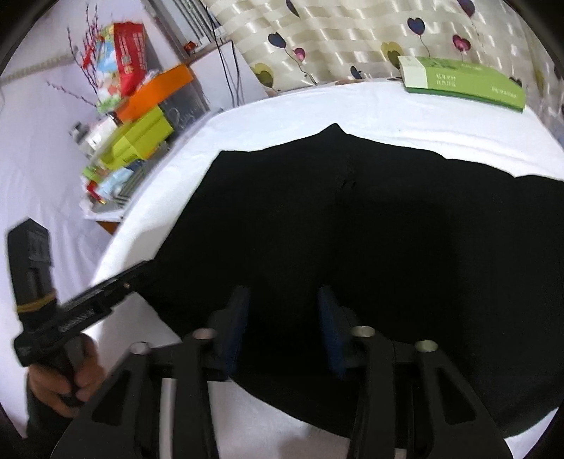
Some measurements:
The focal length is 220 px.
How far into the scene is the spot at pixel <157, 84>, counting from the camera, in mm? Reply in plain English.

The spot at pixel <157, 84> appears at a camera distance of 429 millimetres.

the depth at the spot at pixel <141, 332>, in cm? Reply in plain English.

The estimated depth of the spot at pixel <141, 332> from the camera is 16.3 centimetres.

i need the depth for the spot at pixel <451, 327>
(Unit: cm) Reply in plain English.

The distance between the lens and the spot at pixel <451, 327> is 7.6 centimetres.

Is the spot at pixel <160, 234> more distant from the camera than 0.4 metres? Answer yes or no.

No

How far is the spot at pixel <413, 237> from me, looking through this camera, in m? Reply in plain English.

Relative to the camera, the spot at pixel <413, 237> sits at a depth of 0.112 metres.

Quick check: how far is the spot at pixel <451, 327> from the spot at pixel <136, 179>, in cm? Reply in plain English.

The spot at pixel <451, 327> and the spot at pixel <136, 179> are 59.8 centimetres apart.

